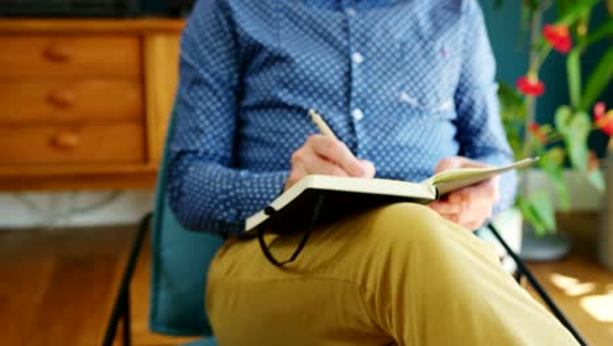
- the open notebook long side: 252 millimeters.
